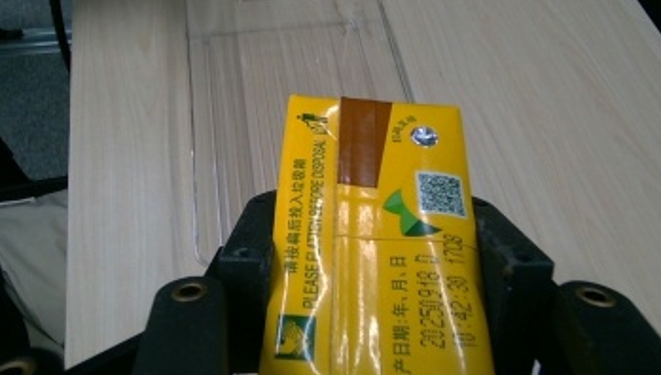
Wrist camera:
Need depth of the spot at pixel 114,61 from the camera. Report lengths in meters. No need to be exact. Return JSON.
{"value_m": 0.38}

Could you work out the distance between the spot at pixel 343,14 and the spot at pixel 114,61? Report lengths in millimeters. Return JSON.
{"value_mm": 229}

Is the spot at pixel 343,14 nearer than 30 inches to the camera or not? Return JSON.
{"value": true}

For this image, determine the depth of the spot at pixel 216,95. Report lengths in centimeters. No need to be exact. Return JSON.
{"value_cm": 37}

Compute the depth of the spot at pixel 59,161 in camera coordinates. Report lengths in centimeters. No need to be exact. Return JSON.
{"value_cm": 102}

